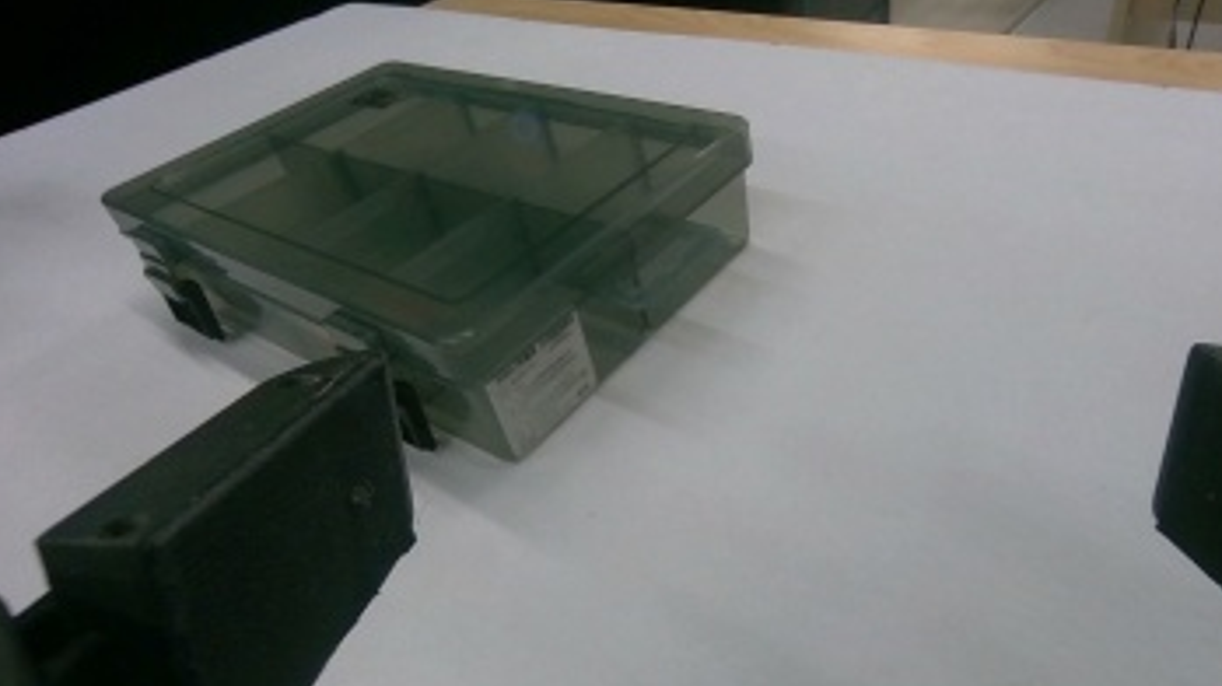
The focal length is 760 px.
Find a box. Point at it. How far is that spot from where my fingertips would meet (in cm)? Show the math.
Where the fingertips would meet: pixel (787, 432), depth ≈ 11.2 cm
Box: pixel (474, 222), depth ≈ 23.0 cm
Forward = object depth - fingertip depth = 23.0 - 11.2 = 11.8 cm
Right of the fingertips ≈ -8.5 cm
Down from the fingertips ≈ -5.7 cm
Distance = √(forward² + right² + down²) = √(11.8² + (-8.5)² + (-5.7)²) = 15.6 cm
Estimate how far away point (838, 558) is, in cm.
17.8
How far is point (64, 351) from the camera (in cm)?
28.2
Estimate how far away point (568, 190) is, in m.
0.239
